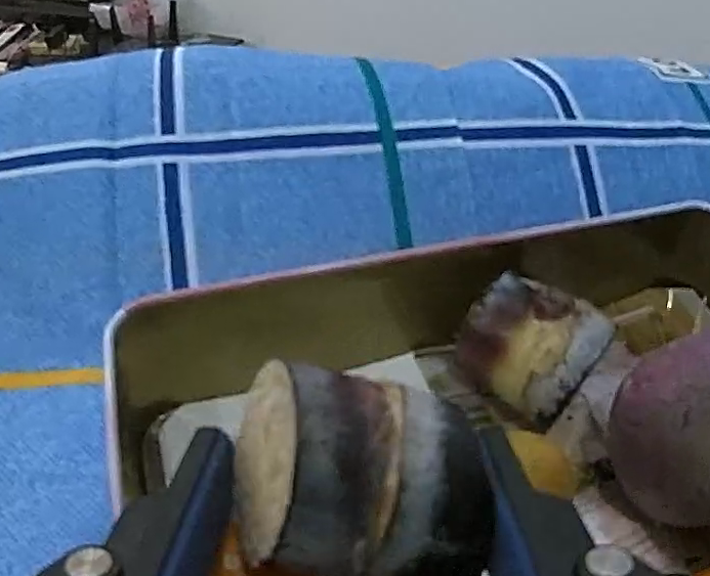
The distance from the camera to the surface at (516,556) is 0.08 meters.
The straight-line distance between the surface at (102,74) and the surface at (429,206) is 0.14 meters.
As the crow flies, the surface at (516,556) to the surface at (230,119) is 0.18 meters.
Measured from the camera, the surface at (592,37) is 1.04 meters away.
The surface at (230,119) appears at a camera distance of 0.22 meters.
